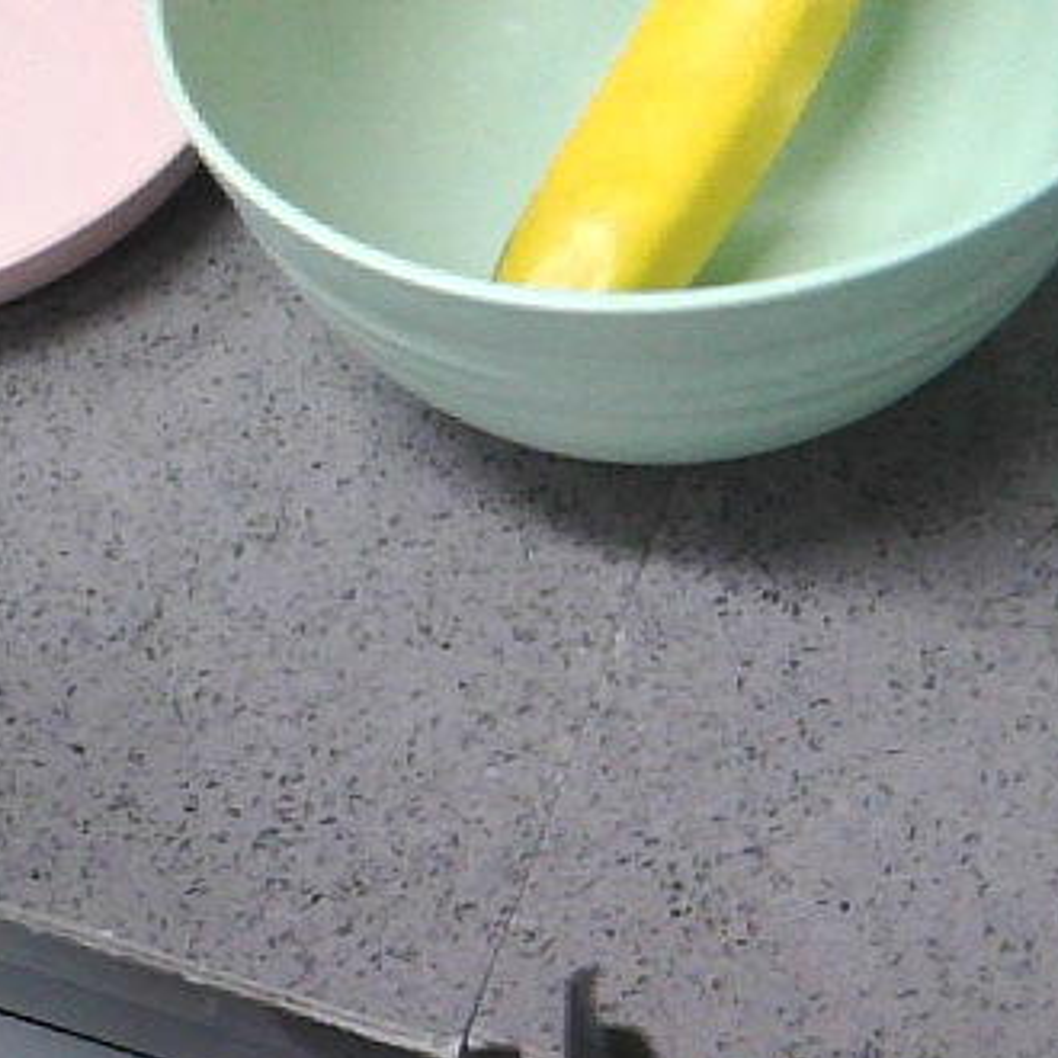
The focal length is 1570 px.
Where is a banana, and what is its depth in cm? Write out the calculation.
Pixel: (662, 161)
Opposite edges: (600, 90), (755, 187)
Size in the image = √((755 - 600)² + (187 - 90)²) = 183 px
Real size ≈ 3.8 cm
Distance = focal length × real size / size in the image = 1570 × 3.8 / 183 = 32.6 cm
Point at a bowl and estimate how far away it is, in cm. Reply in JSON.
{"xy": [379, 136], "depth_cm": 36.3}
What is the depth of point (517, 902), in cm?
30.8
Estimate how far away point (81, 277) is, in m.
0.399
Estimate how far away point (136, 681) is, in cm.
34.1
